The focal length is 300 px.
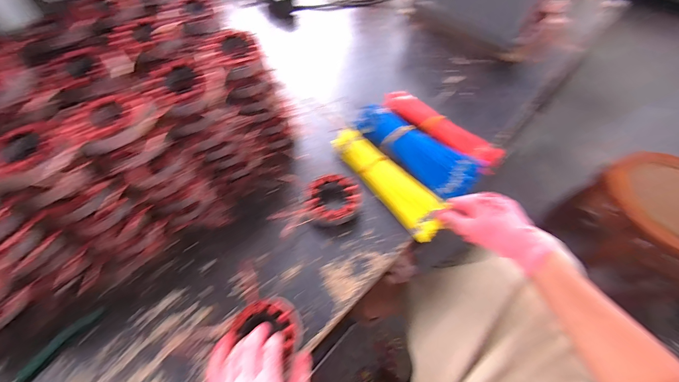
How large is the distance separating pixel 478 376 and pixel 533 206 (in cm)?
100.8

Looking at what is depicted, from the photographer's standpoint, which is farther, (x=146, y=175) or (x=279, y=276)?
(x=279, y=276)

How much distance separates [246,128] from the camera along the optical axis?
477mm

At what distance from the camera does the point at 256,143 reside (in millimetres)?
503

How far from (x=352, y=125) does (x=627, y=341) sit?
48.3cm

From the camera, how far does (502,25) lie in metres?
0.783

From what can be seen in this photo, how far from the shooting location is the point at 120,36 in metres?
0.462

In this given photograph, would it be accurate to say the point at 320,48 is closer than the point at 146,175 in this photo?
No

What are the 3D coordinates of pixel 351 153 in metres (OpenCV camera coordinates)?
(0.021, -0.068, 0.539)

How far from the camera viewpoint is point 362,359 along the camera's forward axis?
892mm

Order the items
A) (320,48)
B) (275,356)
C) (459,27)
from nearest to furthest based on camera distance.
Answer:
(275,356), (459,27), (320,48)

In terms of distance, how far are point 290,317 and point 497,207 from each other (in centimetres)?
30.7

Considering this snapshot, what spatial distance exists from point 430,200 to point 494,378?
0.864 feet

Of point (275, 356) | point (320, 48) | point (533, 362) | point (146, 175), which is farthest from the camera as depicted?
point (320, 48)

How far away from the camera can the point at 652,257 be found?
2.374 ft

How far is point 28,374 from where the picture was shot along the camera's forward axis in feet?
1.216

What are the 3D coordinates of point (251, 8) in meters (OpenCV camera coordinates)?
(-0.251, -0.518, 0.847)

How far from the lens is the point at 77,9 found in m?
0.496

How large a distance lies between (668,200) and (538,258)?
77.3 cm

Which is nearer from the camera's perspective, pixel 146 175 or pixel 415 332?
pixel 146 175

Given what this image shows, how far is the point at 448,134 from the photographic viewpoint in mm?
573

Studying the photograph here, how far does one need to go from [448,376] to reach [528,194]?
1060mm

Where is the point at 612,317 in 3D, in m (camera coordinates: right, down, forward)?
(0.303, 0.140, 0.330)
